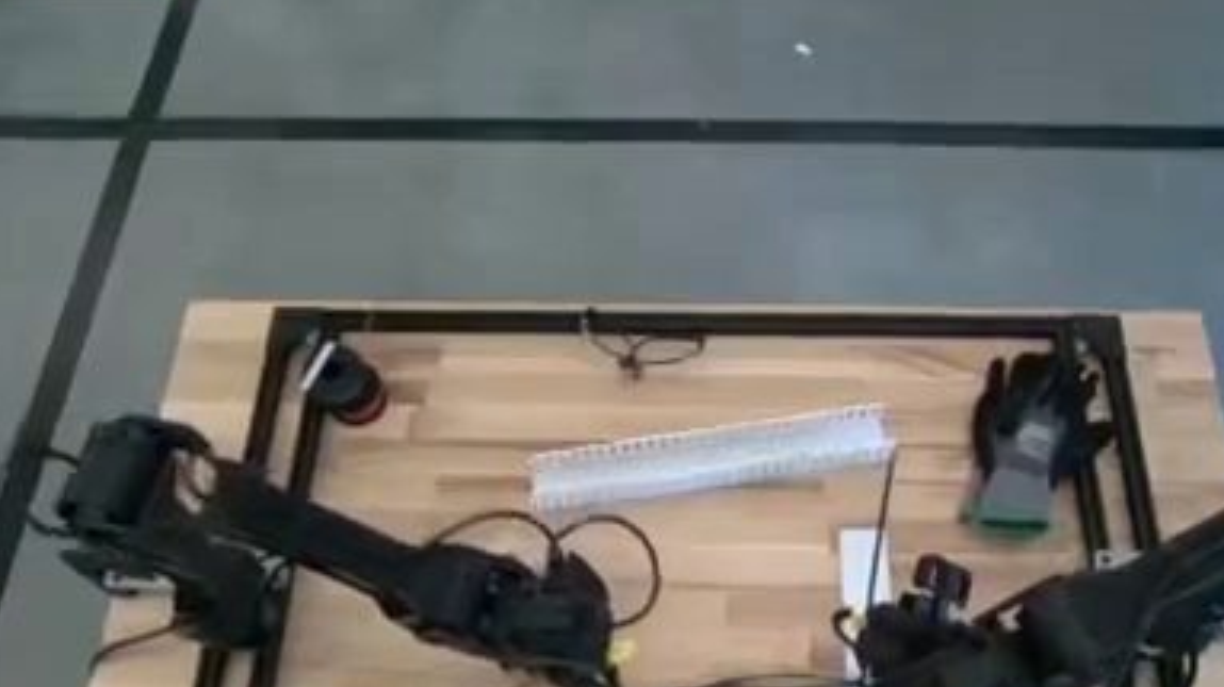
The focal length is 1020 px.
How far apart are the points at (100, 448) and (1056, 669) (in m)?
0.678
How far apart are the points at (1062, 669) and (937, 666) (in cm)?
8.6
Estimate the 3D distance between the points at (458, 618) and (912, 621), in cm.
36.5
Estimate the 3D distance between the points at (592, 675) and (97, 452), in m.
0.438
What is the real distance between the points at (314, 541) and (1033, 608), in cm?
51.8
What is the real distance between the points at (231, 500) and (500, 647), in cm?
23.7
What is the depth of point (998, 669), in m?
0.747
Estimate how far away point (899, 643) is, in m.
0.830
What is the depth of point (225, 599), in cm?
90.5
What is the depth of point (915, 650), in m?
0.832
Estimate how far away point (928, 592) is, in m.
0.884
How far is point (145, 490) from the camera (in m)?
0.705
